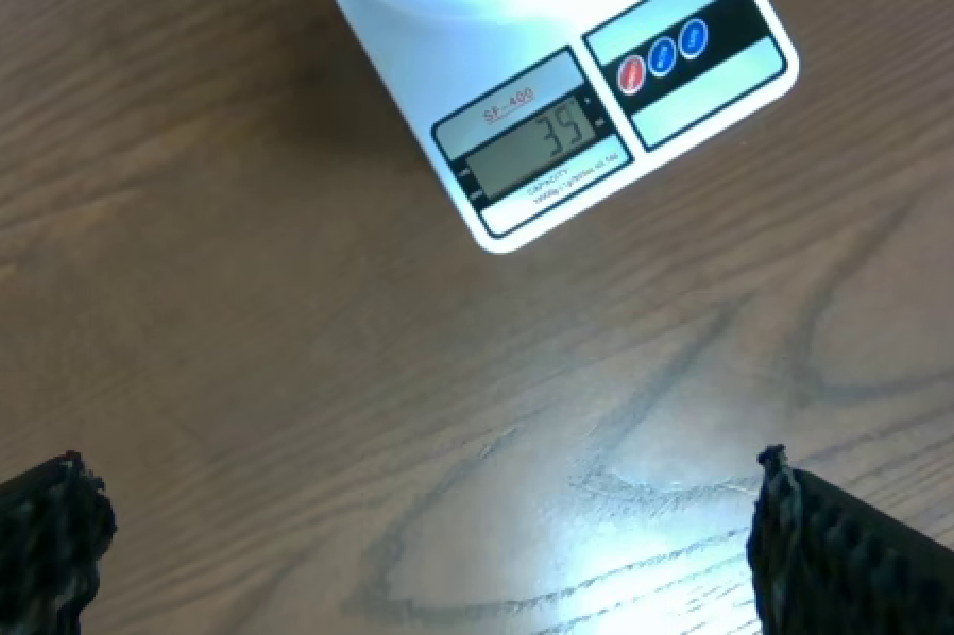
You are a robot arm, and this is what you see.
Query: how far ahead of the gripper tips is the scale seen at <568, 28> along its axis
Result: 8.9 in from the fingertips.
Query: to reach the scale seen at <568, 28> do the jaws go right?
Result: yes
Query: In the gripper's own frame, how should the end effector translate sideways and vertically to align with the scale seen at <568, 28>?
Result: Move the gripper 2.2 in to the right and 1.4 in up.
